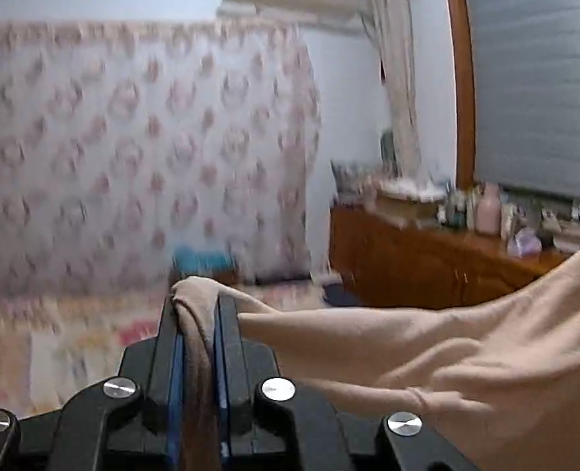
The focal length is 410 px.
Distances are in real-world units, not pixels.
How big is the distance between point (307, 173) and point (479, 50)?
1.290 meters

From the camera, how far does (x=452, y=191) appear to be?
7.124ft

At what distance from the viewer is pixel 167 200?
214.2 centimetres

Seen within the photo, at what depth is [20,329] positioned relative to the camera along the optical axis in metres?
1.136

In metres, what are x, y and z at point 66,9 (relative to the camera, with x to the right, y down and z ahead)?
(-1.126, -1.201, 1.693)

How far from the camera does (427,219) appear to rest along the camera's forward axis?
2085 millimetres

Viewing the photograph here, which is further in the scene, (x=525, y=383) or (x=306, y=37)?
(x=306, y=37)

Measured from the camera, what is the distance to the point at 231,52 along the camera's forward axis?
2.140 metres

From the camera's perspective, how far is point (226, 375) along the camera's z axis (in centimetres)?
8.8

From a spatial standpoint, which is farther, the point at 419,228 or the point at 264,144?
the point at 264,144

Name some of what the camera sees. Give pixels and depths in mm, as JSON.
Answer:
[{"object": "floral hanging", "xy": [130, 147], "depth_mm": 2000}, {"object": "beige garment", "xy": [508, 360], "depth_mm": 145}]

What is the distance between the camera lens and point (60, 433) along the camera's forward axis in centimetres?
5.9

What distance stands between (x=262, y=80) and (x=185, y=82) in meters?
0.451

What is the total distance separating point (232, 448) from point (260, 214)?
2341 millimetres

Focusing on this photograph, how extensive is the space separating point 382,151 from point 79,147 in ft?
6.233

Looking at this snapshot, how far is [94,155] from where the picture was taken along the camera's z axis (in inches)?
75.69

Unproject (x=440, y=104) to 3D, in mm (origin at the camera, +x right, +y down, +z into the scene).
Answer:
(936, -755, 2287)

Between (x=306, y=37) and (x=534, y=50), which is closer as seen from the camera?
(x=534, y=50)
